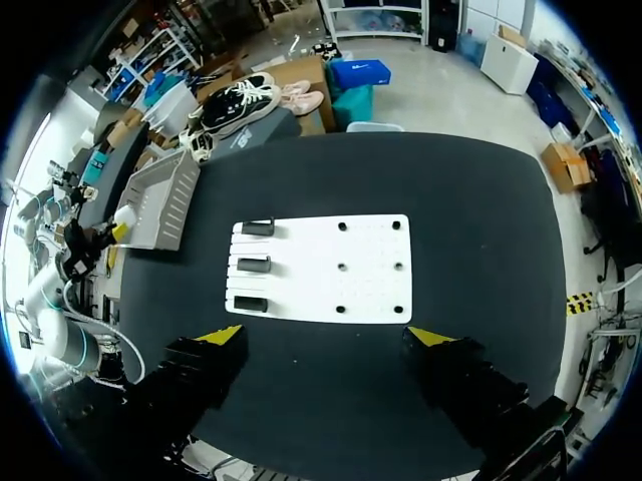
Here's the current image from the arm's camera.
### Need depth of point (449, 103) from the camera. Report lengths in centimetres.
I'd estimate 119.7 cm.

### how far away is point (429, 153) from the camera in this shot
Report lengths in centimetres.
32.5 cm from the camera.

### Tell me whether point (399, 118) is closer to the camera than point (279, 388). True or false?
false

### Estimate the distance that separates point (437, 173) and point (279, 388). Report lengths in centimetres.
They're about 45.1 cm apart.

